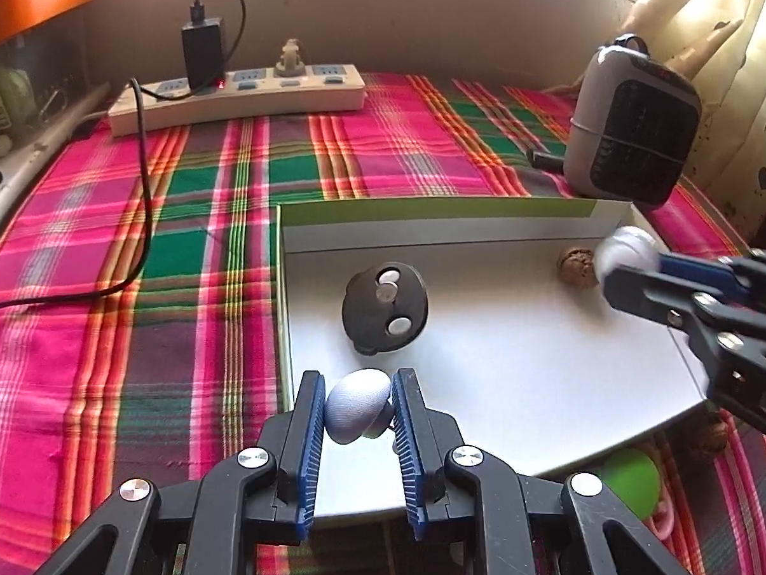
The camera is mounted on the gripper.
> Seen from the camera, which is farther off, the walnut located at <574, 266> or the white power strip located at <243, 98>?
white power strip
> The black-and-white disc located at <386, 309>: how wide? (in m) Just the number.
0.039
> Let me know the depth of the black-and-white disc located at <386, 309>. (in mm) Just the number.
169
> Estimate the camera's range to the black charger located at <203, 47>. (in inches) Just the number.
11.5
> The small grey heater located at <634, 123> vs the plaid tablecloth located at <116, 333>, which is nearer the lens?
plaid tablecloth
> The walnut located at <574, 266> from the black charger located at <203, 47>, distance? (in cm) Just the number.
34.6
